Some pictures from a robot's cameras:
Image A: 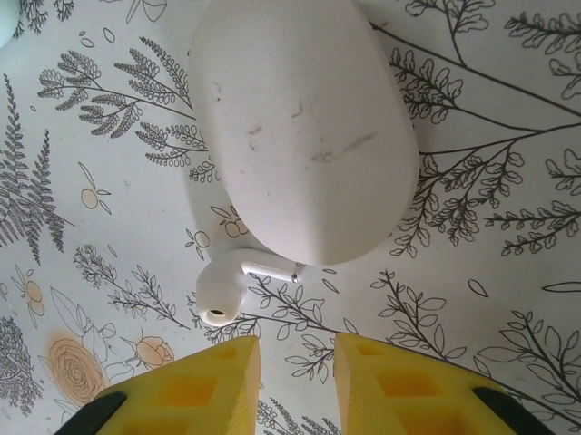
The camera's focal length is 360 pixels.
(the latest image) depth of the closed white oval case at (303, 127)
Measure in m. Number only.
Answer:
0.065
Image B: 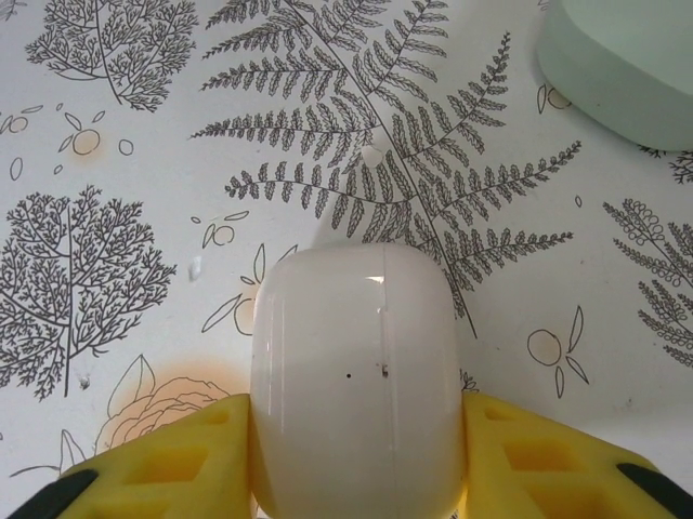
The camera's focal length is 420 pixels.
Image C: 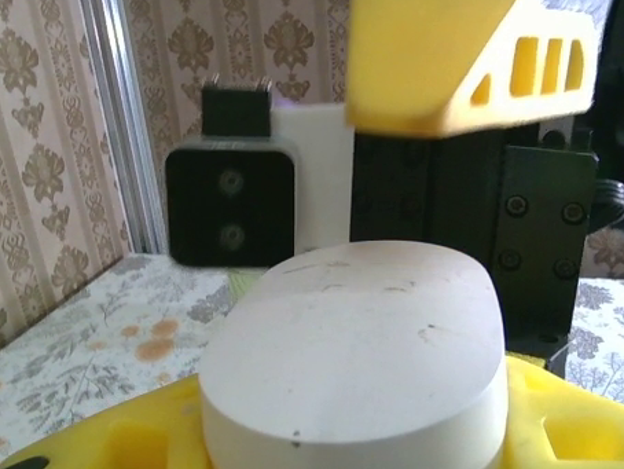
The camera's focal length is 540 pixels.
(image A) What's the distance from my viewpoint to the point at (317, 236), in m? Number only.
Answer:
0.071
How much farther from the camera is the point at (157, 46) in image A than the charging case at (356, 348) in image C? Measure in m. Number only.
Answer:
0.040
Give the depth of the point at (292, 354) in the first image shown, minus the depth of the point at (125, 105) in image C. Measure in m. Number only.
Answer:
-0.654
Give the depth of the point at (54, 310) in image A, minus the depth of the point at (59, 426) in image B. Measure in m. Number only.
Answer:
0.057
